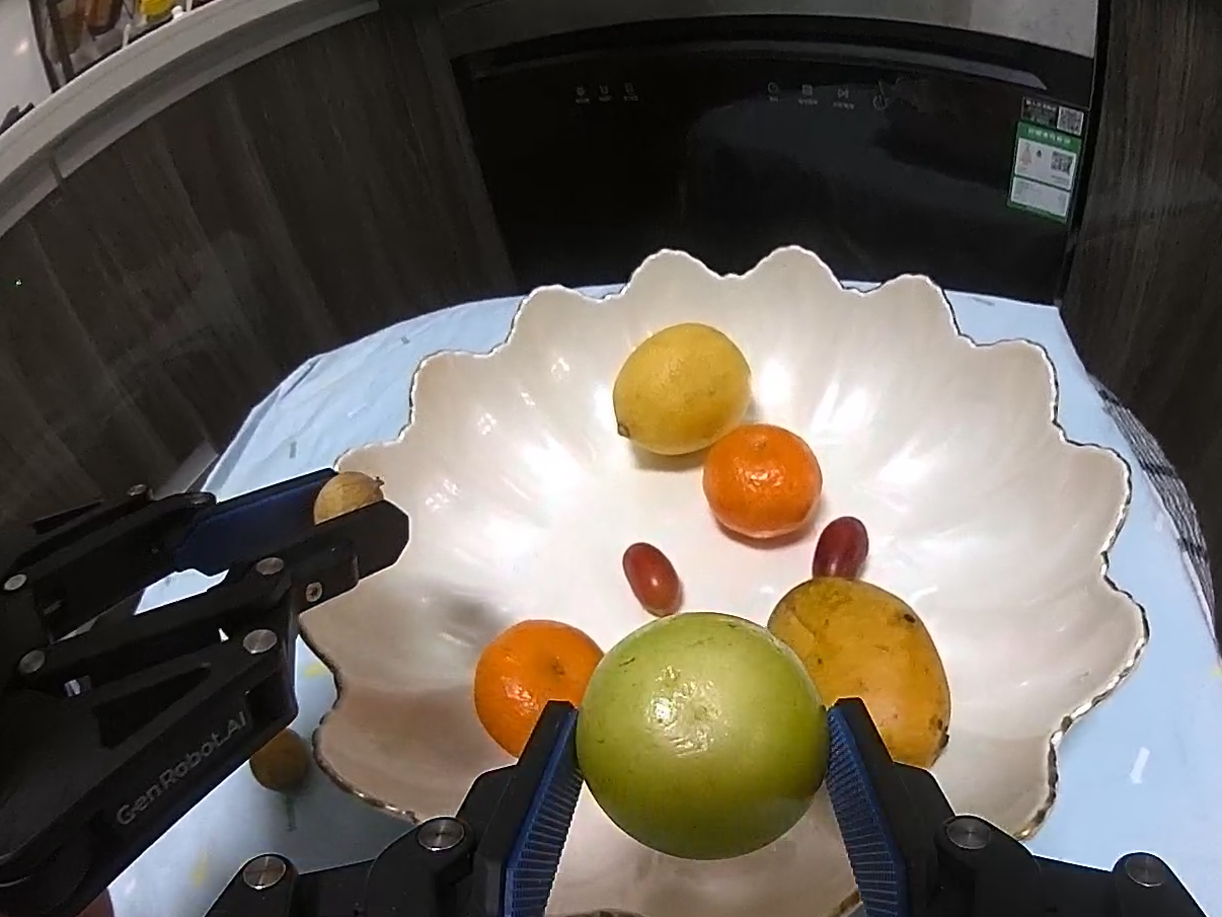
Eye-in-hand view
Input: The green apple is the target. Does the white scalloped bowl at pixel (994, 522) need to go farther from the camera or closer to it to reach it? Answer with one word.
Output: closer
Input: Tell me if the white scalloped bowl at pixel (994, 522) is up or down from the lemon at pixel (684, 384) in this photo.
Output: down
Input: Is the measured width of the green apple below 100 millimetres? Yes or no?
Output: Yes.
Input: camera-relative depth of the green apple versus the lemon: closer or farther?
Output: closer
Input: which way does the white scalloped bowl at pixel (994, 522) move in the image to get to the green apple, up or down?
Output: down
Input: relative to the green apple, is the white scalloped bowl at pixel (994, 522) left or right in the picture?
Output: right
